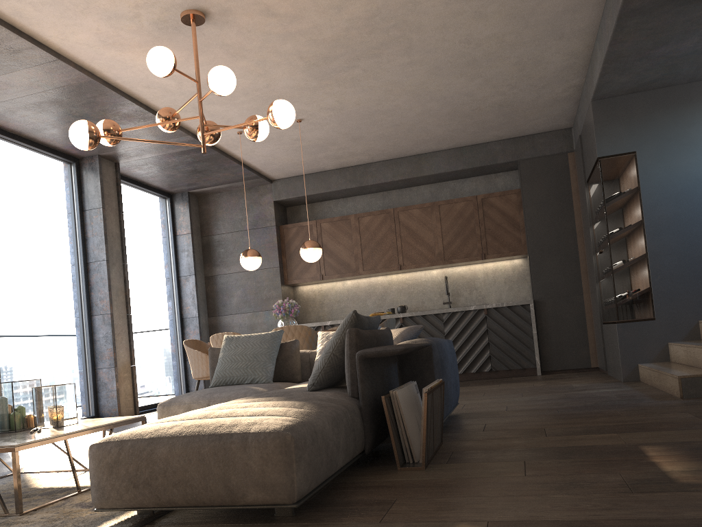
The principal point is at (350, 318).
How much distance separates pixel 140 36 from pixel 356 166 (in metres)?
4.15

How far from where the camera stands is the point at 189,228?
865 cm

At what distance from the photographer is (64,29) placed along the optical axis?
4363 millimetres

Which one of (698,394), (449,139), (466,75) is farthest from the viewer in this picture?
(449,139)

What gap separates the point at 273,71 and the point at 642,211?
3678 mm

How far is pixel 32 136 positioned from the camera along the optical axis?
615cm

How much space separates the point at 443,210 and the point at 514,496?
6.34 meters

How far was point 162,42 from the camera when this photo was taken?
4660mm

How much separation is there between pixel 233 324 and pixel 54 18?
16.7 ft

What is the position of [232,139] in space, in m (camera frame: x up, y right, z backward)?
(2.04, -1.36, -6.90)

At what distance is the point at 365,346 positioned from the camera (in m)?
3.06

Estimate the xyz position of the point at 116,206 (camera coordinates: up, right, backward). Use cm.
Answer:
(132, -275, -711)

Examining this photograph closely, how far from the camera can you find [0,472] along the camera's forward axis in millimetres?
3906

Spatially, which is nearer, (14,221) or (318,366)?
(318,366)

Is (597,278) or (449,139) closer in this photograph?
(597,278)

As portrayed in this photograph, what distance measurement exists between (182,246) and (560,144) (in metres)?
5.30

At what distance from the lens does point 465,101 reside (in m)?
6.42

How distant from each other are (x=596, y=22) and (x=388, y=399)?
3965 millimetres

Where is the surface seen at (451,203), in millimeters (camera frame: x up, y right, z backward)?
(1550, 1348, -8127)

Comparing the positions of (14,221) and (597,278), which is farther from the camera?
(597,278)

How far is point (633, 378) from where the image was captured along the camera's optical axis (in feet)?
19.0

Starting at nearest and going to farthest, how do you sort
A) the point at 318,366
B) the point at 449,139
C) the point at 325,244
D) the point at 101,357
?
the point at 318,366, the point at 101,357, the point at 449,139, the point at 325,244

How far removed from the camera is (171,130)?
474 centimetres
